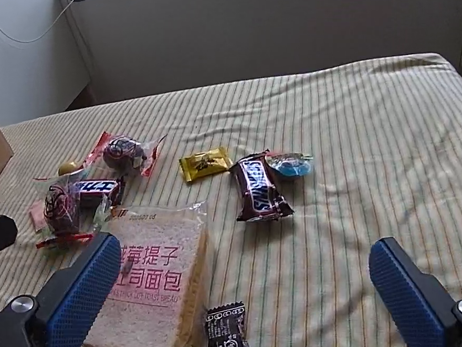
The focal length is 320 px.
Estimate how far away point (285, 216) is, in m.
0.233
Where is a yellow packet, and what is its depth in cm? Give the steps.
Position in the image: (205, 163)
Edge pixels: (181, 171), (229, 156)
Apparent size = sqrt((229 - 181)^2 + (171 - 156)^2) = 50 px
Real size: about 4.8 cm
Depth = focal length * real size / apparent size = 320 * 4.8 / 50 = 30.7 cm
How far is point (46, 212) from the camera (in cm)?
24.1
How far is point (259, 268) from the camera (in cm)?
21.1
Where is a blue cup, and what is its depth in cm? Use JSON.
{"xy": [293, 166], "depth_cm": 26.0}
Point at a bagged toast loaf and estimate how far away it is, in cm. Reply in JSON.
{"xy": [157, 289], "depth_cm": 17.0}
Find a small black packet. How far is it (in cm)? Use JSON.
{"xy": [230, 342], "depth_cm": 16.3}
